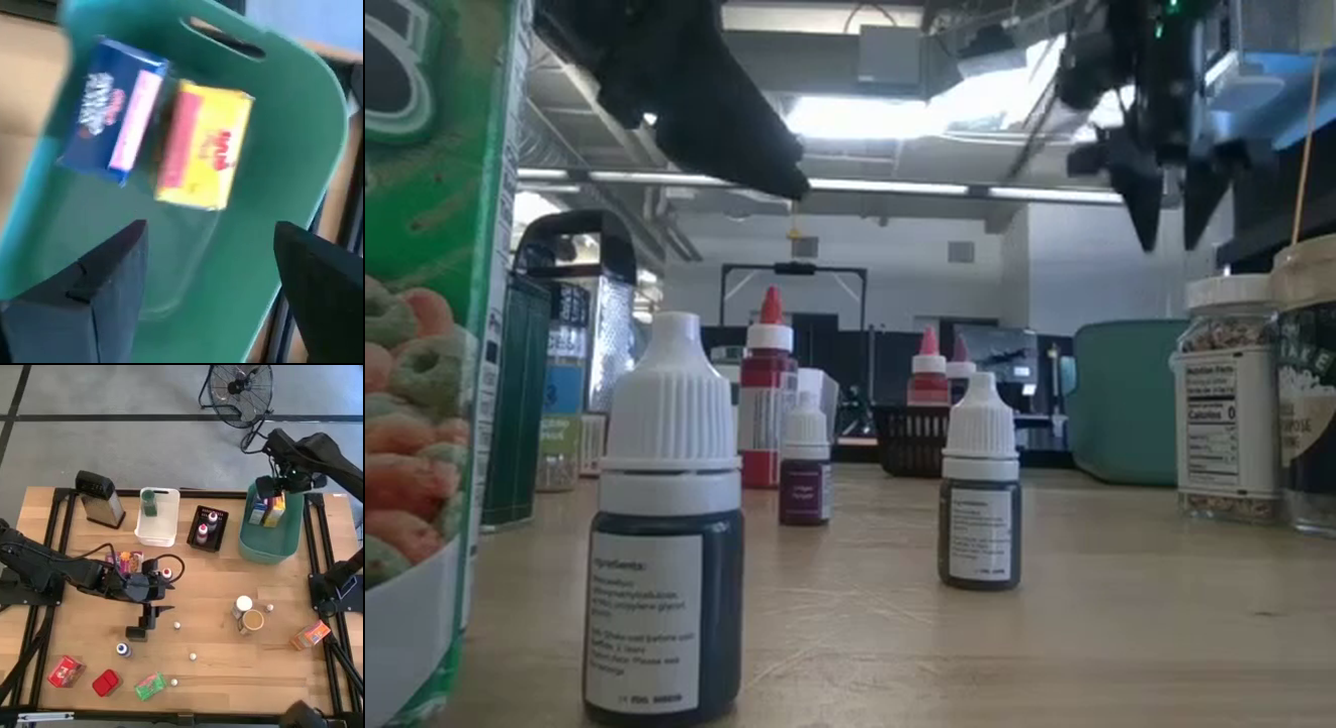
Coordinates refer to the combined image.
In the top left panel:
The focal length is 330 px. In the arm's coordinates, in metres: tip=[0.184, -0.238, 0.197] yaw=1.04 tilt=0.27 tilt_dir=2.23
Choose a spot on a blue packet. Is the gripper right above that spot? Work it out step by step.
Blue packet: at (110, 111)
Spot straight below the gripper: (188, 195)
Gap right in the picture ≈ -0.043 m
Gap up in the picture ≈ 0.048 m
Picture right, in the arm's axes = (cos(yaw), sin(yaw)) = (cos(1.04), sin(1.04)) = (0.506, 0.862)
Picture up, in the arm's axes = (-sin(yaw), cos(yaw)) = (-0.862, 0.506)
Move = gap right × picture right + gap up × picture up = -0.043 × (0.506, 0.862) + 0.048 × (-0.862, 0.506) = (-0.063, -0.013) m
Goal = tip + move = (0.184, -0.238) + (-0.063, -0.013) = (0.121, -0.251) m
Length of the move = √((-0.063)² + (-0.013)²) = 0.064 m
Lined up (within 0.02 m)? 0.064 ≥ 0.02, so no
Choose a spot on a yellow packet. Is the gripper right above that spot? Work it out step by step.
Yellow packet: at (206, 146)
Spot straight below the gripper: (188, 195)
Gap right in the picture ≈ 0.009 m
Gap up in the picture ≈ 0.028 m
Picture right, in the arm's axes = (cos(yaw), sin(yaw)) = (cos(1.04), sin(1.04)) = (0.506, 0.862)
Picture up, in the arm's axes = (-sin(yaw), cos(yaw)) = (-0.862, 0.506)
Move = gap right × picture right + gap up × picture up = 0.009 × (0.506, 0.862) + 0.028 × (-0.862, 0.506) = (-0.020, 0.022) m
Goal = tip + move = (0.184, -0.238) + (-0.020, 0.022) = (0.164, -0.216) m
Length of the move = √((-0.020)² + 0.022²) = 0.030 m
Lined up (within 0.02 m)? 0.030 ≥ 0.02, so no
